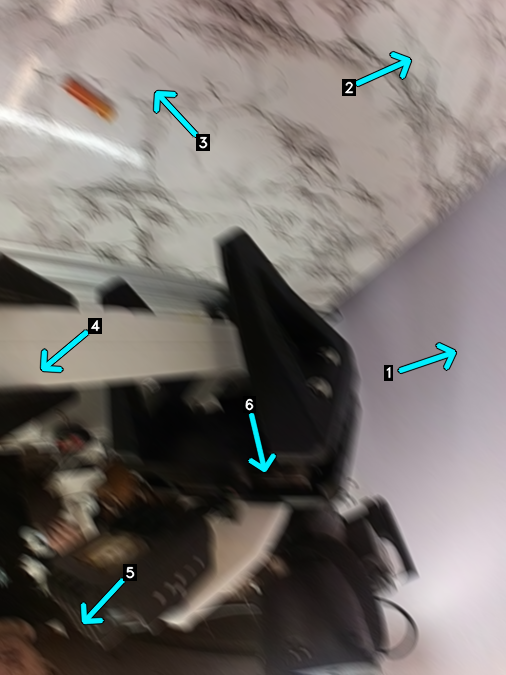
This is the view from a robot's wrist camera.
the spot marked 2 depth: 243 mm.
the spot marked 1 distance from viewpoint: 558 mm.
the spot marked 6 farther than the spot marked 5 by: 66 mm.
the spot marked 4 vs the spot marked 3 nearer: The spot marked 4.
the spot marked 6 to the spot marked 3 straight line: 257 mm.
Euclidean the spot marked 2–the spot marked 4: 385 mm.
